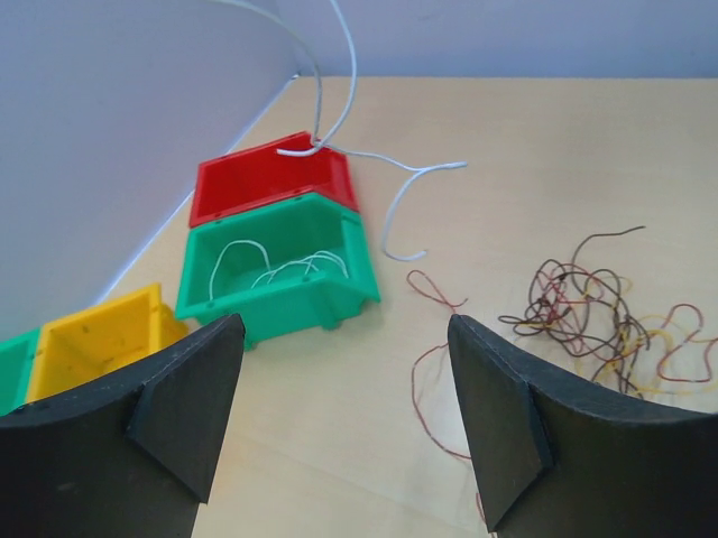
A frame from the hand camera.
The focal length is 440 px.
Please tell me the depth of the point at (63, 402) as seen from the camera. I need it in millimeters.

77 millimeters

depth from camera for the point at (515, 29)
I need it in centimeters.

61.7 centimeters

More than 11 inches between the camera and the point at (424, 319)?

yes

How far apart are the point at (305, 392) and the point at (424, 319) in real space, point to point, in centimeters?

13.0 centimeters

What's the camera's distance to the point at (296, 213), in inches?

17.8 inches

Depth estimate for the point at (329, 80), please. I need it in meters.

0.767 meters

